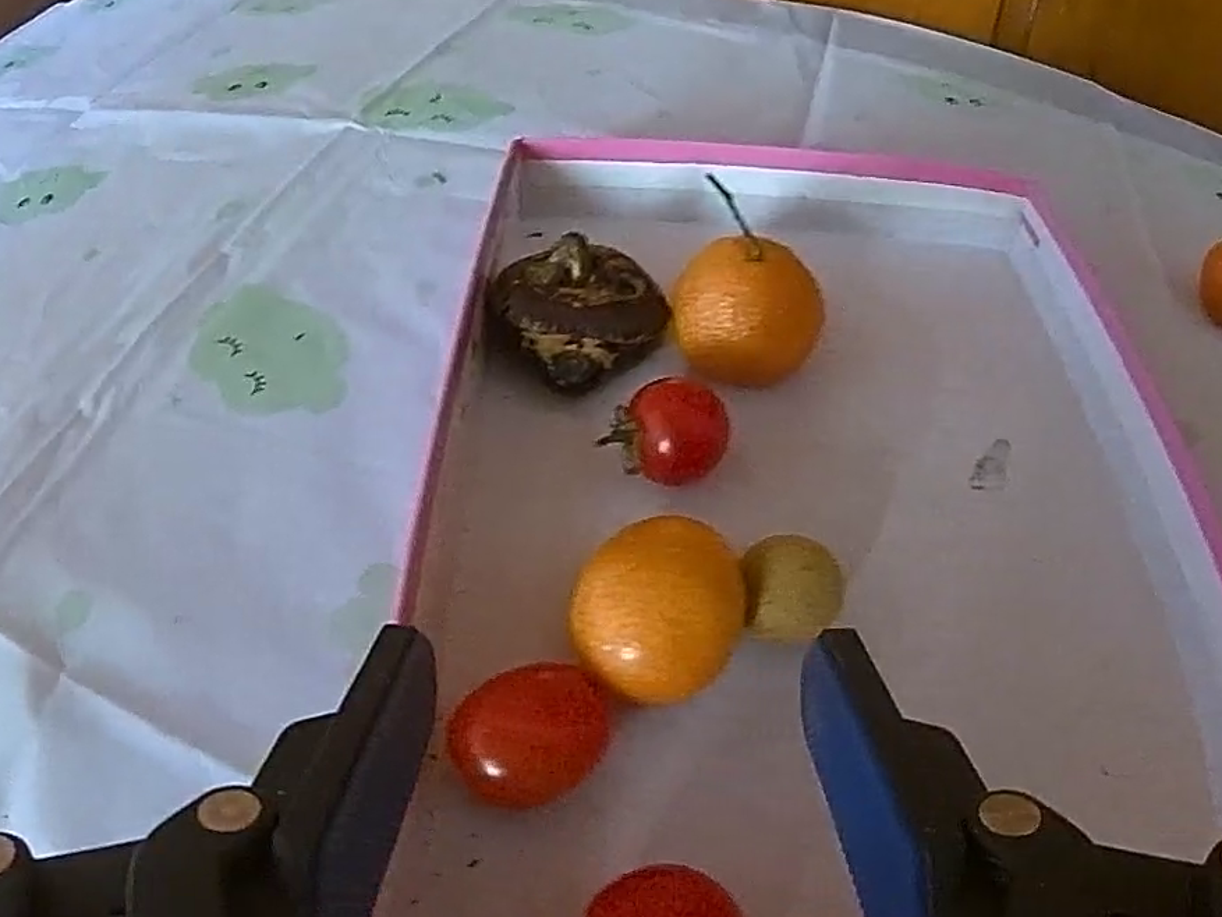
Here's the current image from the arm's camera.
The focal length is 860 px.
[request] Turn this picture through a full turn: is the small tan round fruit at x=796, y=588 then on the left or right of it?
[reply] right
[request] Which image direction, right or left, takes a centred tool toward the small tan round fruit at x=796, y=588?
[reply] right
